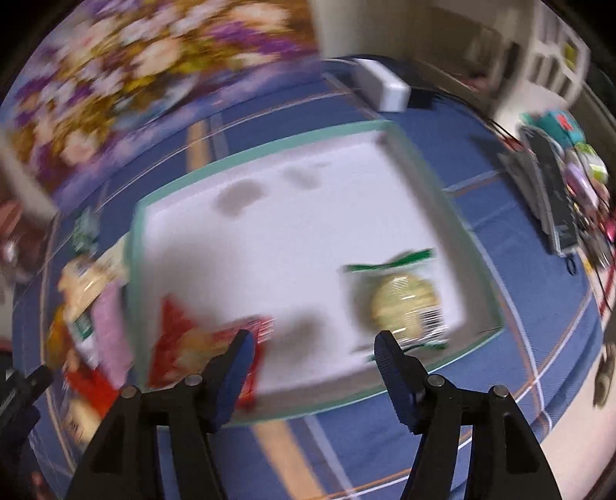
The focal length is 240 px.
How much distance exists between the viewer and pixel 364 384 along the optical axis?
6.45 inches

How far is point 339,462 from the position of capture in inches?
5.90

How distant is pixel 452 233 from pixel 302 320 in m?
0.16

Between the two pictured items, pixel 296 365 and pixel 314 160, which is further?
pixel 314 160

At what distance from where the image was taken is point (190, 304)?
206mm

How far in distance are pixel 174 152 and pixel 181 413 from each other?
381 millimetres

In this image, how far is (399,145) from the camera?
0.23 meters

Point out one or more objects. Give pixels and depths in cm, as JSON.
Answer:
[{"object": "red chip bag", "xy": [193, 342], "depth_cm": 18.2}, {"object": "white box", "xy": [381, 85], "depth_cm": 24.2}, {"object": "green-and-white packet", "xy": [404, 300], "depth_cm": 16.8}]

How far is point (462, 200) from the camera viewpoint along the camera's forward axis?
228 millimetres

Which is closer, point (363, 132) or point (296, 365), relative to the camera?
point (296, 365)

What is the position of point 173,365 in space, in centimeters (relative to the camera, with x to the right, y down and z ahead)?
(-12.3, 8.5, 17.3)

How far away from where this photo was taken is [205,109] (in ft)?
0.93

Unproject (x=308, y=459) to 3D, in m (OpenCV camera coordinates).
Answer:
(-0.003, 0.162, 0.154)

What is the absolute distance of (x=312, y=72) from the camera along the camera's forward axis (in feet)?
0.95

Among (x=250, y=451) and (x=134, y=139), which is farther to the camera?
(x=134, y=139)

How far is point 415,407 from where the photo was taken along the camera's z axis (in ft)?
0.21

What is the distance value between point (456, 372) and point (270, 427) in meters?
0.17

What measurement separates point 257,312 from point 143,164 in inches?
13.58
